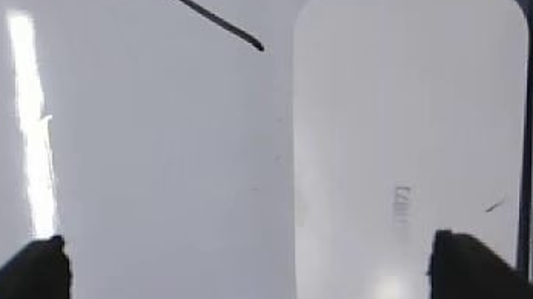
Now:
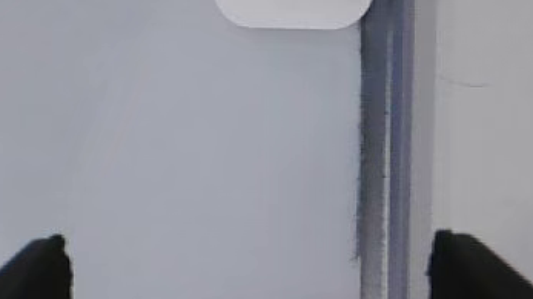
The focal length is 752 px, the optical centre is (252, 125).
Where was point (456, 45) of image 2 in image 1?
out of view
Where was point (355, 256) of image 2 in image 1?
out of view
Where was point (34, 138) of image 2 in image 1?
out of view
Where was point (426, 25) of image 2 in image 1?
out of view
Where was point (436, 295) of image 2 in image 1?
on the gripper
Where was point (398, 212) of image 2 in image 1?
out of view
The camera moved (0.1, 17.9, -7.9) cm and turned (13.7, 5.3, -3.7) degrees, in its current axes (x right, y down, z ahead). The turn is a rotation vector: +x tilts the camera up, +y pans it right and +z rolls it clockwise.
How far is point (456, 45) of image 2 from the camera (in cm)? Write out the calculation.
In image 1: out of view, so can't triangulate
Estimated depth ~ 30.5 cm
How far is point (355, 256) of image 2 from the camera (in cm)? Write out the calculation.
In image 1: out of view, so can't triangulate
Estimated depth ~ 30.7 cm
